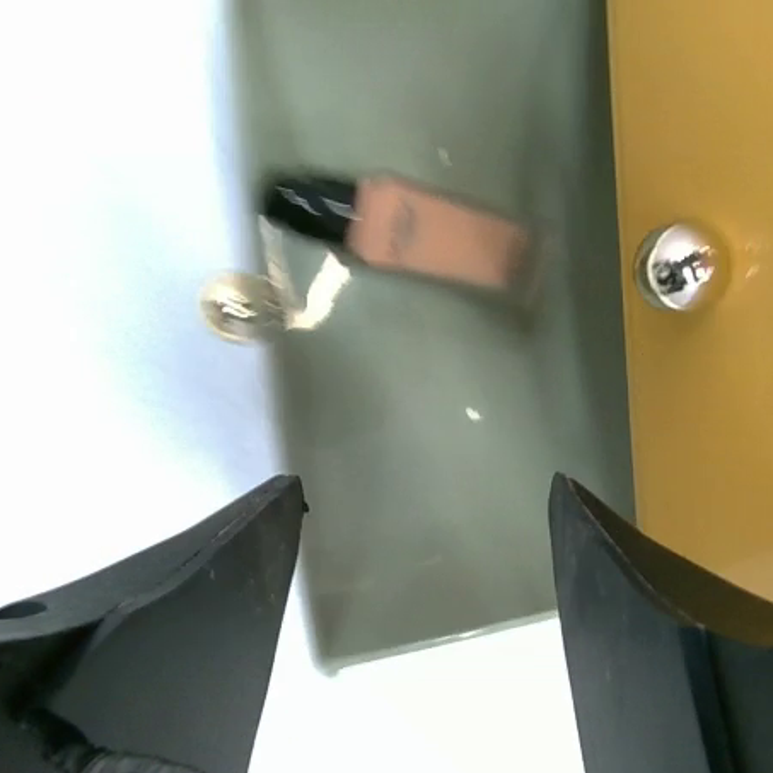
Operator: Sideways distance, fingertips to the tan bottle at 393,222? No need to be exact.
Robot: 15 millimeters left
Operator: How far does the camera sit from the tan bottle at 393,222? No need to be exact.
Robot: about 228 millimeters
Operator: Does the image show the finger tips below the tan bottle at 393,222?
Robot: yes
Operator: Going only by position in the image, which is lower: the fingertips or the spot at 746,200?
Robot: the fingertips
